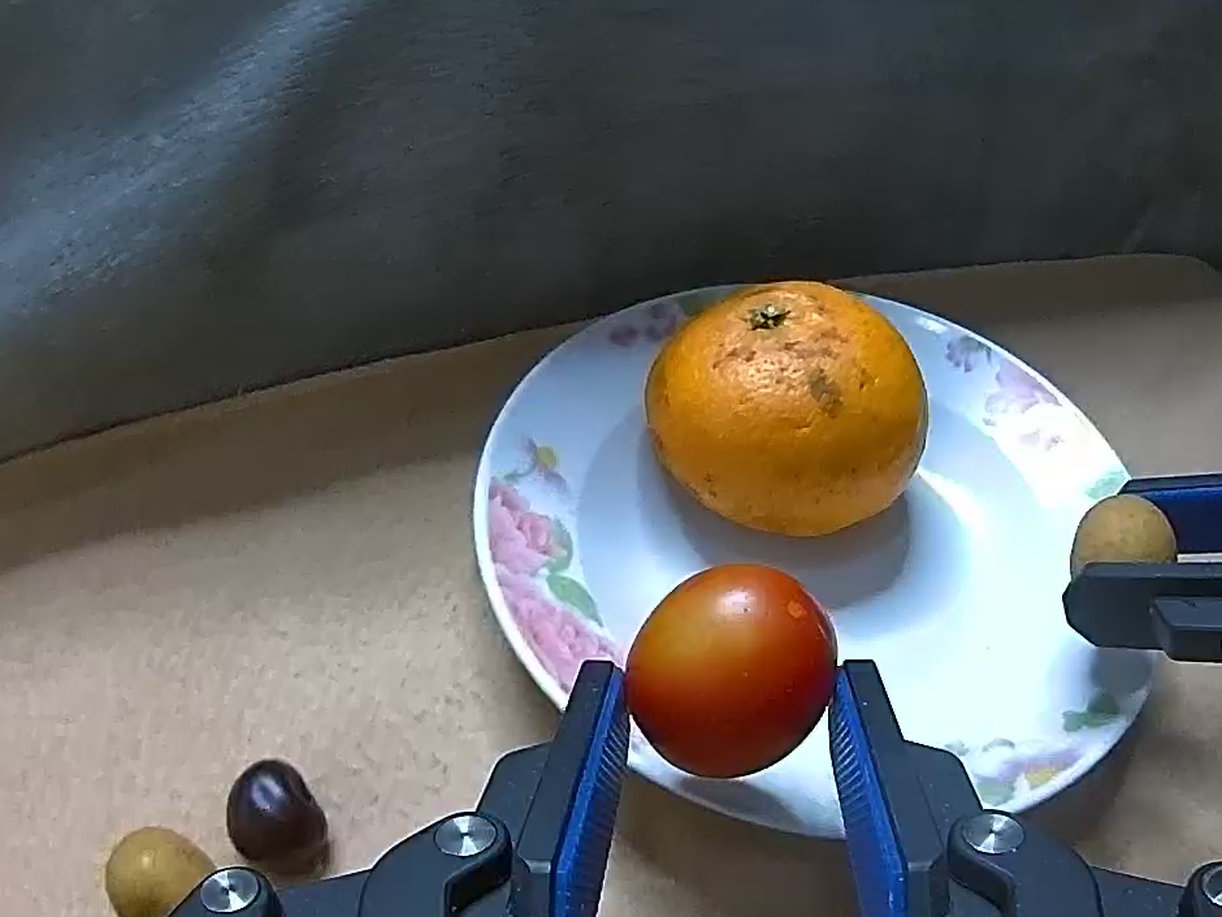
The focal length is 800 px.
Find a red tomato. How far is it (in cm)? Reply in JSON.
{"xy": [731, 671], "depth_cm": 10.8}
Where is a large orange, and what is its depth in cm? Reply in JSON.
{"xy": [787, 405], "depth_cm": 18.0}
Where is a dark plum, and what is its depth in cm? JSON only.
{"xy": [273, 809], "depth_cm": 13.3}
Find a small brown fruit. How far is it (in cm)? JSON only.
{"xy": [154, 876], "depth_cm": 11.2}
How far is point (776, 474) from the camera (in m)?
0.183
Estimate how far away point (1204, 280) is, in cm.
36.1
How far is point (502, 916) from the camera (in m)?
0.070
